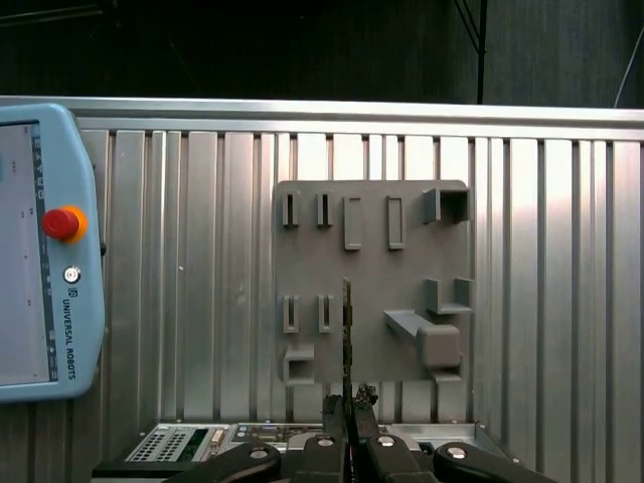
Operator: i need the depth for the light blue teach pendant @ 40,253
In centimetres, please. Number only.
Robot: 39.4
Operator: Determine whether the grey holder plate @ 371,200 is located at a distance greater than 32 cm from the camera. Write 1 for yes and 0 for no.
Robot: 1
Operator: Order the spot at pixel 235,110 and the spot at pixel 170,68 by distance to the camera: which is closest?
Robot: spot at pixel 235,110
Operator: Roughly how far is the spot at pixel 170,68 from the grey holder plate @ 371,200 in the actual scene in centimetres? Number only.
Robot: 110.5
Operator: Give me the depth of the spot at pixel 406,261. In centimetres, please. Number only.
Robot: 43.2
